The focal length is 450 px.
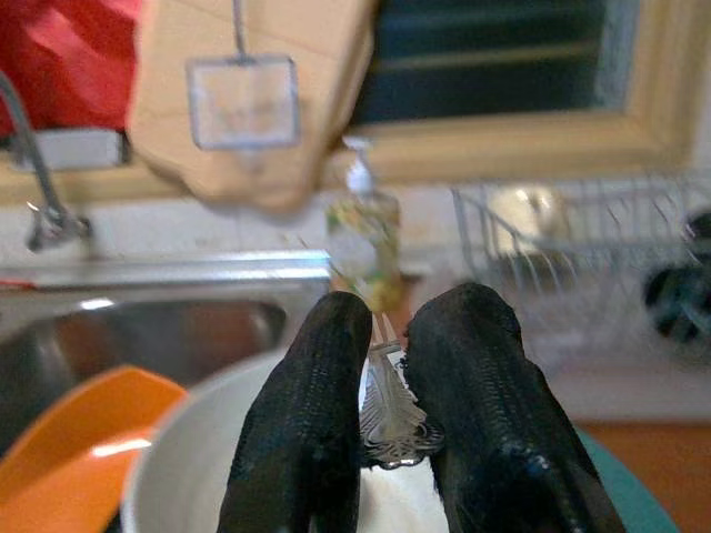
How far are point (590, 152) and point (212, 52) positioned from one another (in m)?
0.477

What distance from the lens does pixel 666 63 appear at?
20.84 inches

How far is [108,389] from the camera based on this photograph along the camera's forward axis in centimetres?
48.3

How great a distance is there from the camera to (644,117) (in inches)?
22.07

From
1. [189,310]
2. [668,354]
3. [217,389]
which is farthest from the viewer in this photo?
[189,310]

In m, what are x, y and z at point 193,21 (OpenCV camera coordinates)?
(-0.196, -0.291, 0.535)

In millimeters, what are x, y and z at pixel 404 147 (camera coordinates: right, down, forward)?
(64, -151, 582)

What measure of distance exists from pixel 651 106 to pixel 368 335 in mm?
625

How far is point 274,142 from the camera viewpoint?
52.9 cm

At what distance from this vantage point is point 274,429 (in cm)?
6.1

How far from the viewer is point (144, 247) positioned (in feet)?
2.089

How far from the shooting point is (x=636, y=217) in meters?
0.545

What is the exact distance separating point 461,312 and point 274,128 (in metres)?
0.492

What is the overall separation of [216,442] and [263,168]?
40.1cm

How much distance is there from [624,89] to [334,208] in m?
0.419

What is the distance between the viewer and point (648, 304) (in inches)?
13.97

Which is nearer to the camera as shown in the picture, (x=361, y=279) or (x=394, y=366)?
(x=394, y=366)

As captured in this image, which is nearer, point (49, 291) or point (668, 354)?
point (668, 354)

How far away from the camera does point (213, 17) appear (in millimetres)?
530

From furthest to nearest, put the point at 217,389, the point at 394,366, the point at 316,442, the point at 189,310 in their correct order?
the point at 189,310, the point at 217,389, the point at 394,366, the point at 316,442

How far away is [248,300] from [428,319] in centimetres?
46.7

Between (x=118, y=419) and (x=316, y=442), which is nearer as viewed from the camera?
(x=316, y=442)

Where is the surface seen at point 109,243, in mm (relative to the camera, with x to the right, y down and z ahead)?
(-356, -27, 642)
